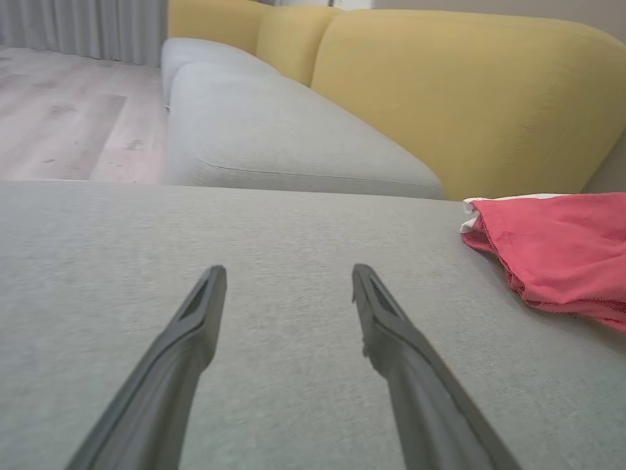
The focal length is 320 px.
closer one (the grey seat at (274, 151), the red garment at (574, 251)) = the red garment
the yellow backrest at (456, 85) farther than point (625, 213) by = 0.47 m
point (346, 78) z distance from camera = 1.23 m
point (561, 280) camera distance = 0.26 m
